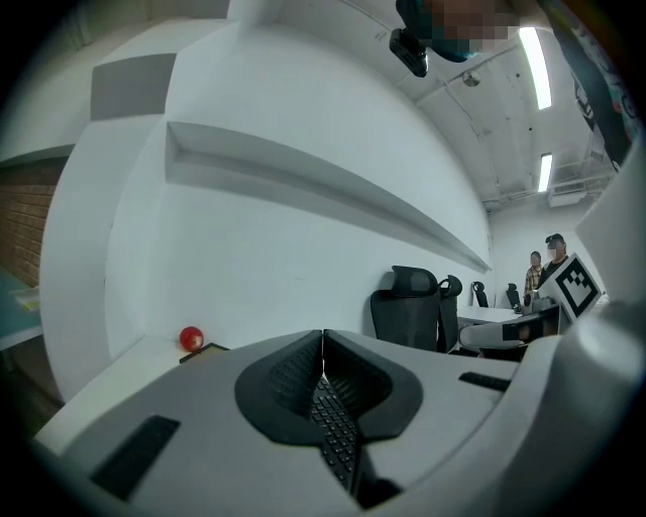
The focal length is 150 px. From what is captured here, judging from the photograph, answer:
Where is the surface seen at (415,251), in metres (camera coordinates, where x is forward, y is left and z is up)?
(1.036, -0.668, 0.032)

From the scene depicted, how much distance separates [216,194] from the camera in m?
0.490

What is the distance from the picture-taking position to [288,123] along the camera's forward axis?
461mm

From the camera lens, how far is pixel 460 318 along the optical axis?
1.169 metres

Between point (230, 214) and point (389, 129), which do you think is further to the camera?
point (389, 129)

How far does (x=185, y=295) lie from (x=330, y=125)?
2.916 ft

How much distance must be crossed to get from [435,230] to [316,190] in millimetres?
1033

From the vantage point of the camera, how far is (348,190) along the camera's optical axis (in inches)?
28.59

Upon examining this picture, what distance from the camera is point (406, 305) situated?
2.594ft

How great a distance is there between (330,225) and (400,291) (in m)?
0.514

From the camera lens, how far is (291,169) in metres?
0.595

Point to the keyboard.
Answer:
(338, 435)

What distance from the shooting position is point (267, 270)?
1.859 ft

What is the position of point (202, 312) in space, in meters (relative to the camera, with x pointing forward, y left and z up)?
(0.442, 0.440, -0.202)

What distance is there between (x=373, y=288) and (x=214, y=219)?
815 millimetres

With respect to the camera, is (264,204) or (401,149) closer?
(264,204)

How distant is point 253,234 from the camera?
0.551 m

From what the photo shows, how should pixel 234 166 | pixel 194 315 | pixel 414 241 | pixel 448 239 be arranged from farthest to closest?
pixel 448 239
pixel 414 241
pixel 234 166
pixel 194 315
